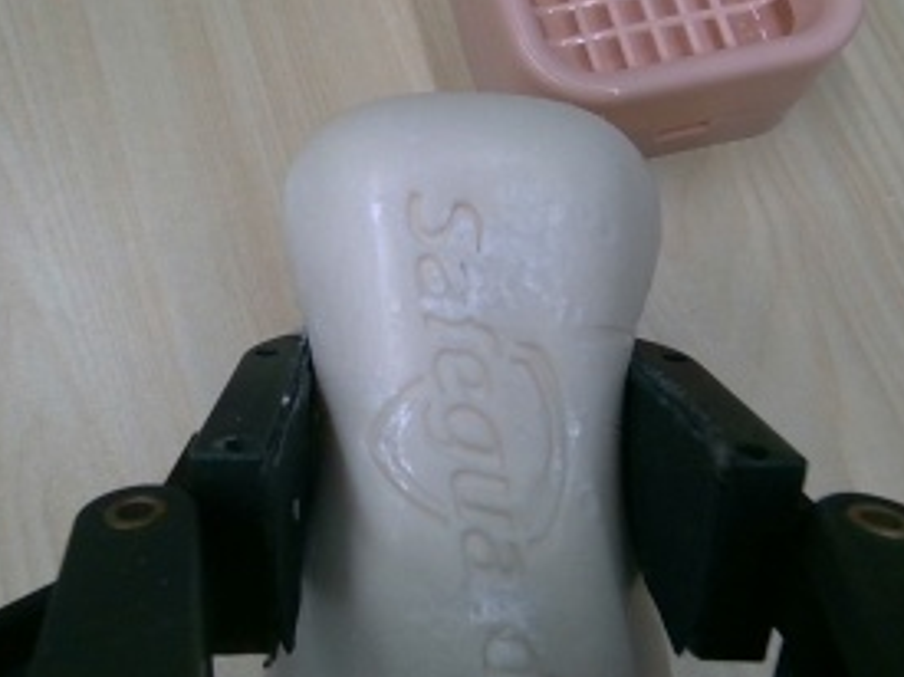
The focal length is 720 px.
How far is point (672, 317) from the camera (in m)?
0.179
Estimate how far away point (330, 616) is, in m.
0.074
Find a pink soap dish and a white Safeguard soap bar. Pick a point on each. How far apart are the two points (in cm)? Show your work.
Pink soap dish: pixel (678, 34), depth ≈ 17.5 cm
White Safeguard soap bar: pixel (471, 198), depth ≈ 7.5 cm
Offset in the image plane ≈ 8.6 cm
Depth offset = 17.5 − 7.5 = 10.0 cm
Total distance = √(offset in the image plane² + depth offset²) = √(8.6² + 10.0²) = 13.2 cm
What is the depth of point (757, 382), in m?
0.176
